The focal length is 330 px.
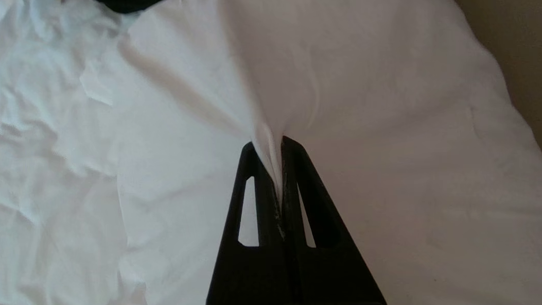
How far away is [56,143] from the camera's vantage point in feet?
1.49

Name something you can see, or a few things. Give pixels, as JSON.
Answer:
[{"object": "plain white pillow", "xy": [331, 77]}]

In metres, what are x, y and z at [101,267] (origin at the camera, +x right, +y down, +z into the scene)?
(-0.212, 0.143, 0.395)

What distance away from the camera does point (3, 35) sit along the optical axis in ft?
1.70

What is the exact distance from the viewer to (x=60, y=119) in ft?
1.52

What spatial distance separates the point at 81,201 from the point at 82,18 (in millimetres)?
294

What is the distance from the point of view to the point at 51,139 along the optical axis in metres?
0.46

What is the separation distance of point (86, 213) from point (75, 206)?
0.068ft

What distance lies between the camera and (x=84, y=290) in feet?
1.27

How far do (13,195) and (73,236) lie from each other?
0.12m

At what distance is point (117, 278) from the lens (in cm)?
38.8

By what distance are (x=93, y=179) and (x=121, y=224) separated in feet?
0.26

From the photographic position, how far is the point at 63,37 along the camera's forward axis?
0.50 meters

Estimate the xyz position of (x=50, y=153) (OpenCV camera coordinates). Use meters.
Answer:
(-0.314, 0.001, 0.449)

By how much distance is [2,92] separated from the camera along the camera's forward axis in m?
0.49
